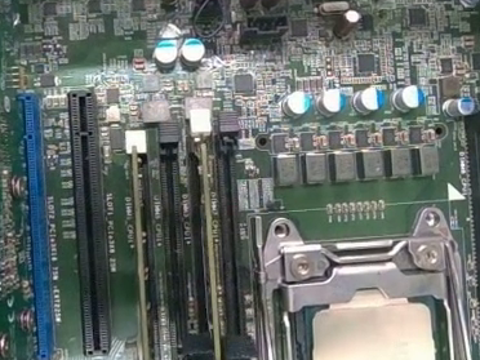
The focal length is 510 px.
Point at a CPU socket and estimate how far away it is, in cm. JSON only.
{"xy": [369, 325], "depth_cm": 17.9}
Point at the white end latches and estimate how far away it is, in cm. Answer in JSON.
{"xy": [199, 118], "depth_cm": 16.6}
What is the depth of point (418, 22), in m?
0.189
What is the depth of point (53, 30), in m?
0.183
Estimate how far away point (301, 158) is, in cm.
18.4
